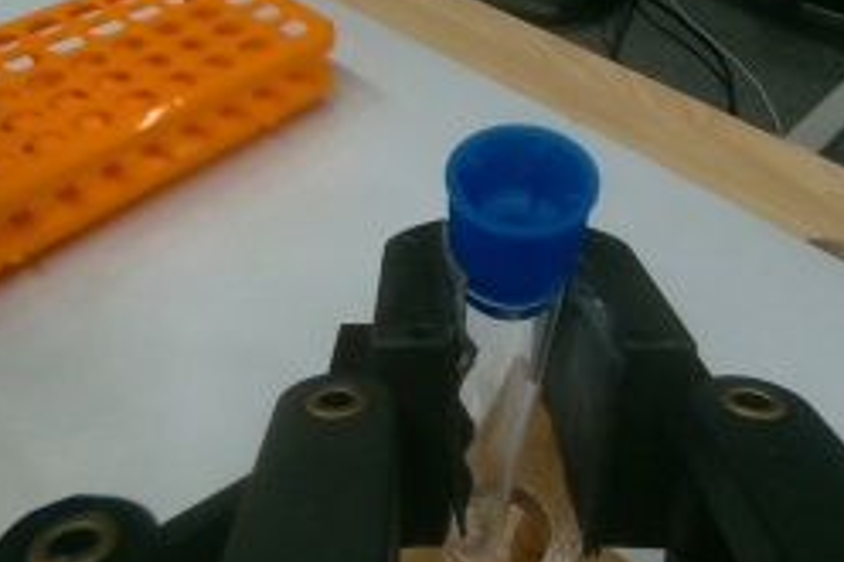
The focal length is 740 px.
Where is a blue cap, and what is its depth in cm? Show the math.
Pixel: (522, 175)
Endpoints: (522, 127), (522, 315)
Apparent size = 315 - 127 = 188 px
True size ≈ 1.8 cm
Depth = focal length × true size / apparent size = 740 × 1.8 / 188 = 7.1 cm
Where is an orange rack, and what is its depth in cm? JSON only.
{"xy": [25, 127], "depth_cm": 32.9}
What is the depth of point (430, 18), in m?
0.522
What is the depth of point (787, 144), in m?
0.433
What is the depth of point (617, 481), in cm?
7.8
